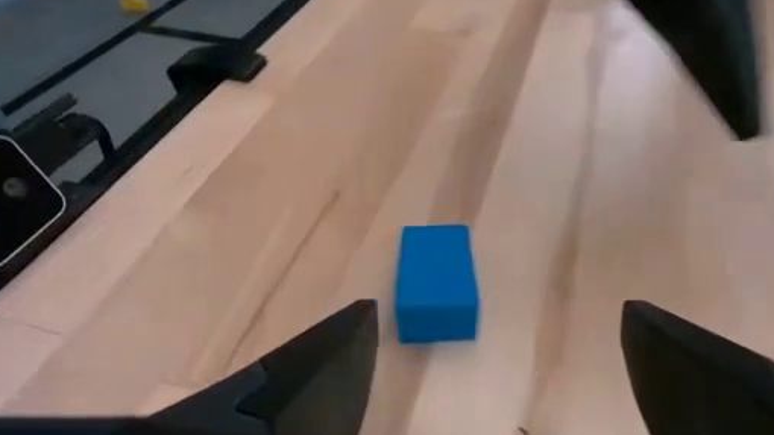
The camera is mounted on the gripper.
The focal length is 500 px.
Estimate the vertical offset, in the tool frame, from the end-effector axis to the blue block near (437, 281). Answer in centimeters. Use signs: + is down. 2.4
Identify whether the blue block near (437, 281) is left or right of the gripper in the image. left
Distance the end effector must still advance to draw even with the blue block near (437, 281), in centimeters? 6.9
